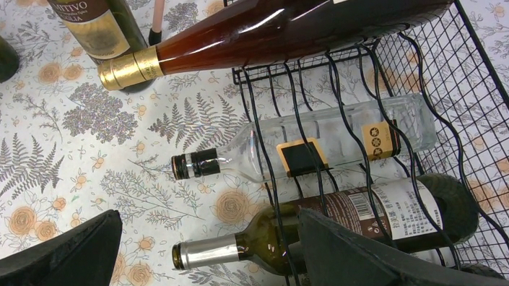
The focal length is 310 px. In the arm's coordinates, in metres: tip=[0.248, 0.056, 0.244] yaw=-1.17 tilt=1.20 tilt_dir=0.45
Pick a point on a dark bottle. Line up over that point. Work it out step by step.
Dark bottle: pixel (262, 32)
Where the gripper would land: (236, 250)
Offset right in the picture ≈ 0.037 m
Offset up in the picture ≈ 0.179 m
Picture right, in the arm's axes = (cos(yaw), sin(yaw)) = (cos(-1.17), sin(-1.17)) = (0.390, -0.921)
Picture up, in the arm's axes = (-sin(yaw), cos(yaw)) = (0.921, 0.390)
Move = offset right × picture right + offset up × picture up = 0.037 × (0.390, -0.921) + 0.179 × (0.921, 0.390) = (0.179, 0.036) m
Target = tip + move = (0.248, 0.056) + (0.179, 0.036) = (0.427, 0.092) m
Length of the move = √(0.179² + 0.036²) = 0.183 m
Lined up already (within 0.02 m)? 0.183 ≥ 0.02, so no
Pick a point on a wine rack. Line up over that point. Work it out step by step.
Wine rack: pixel (429, 61)
Where the gripper would land: (236, 250)
Offset right in the picture ≈ 0.264 m
Offset up in the picture ≈ 0.246 m
Picture right, in the arm's axes = (cos(yaw), sin(yaw)) = (cos(-1.17), sin(-1.17)) = (0.390, -0.921)
Picture up, in the arm's axes = (-sin(yaw), cos(yaw)) = (0.921, 0.390)
Move = offset right × picture right + offset up × picture up = 0.264 × (0.390, -0.921) + 0.246 × (0.921, 0.390) = (0.330, -0.147) m
Target = tip + move = (0.248, 0.056) + (0.330, -0.147) = (0.578, -0.091) m
Length of the move = √(0.330² + (-0.147)²) = 0.361 m
Lined up already (within 0.02 m)? 0.361 ≥ 0.02, so no
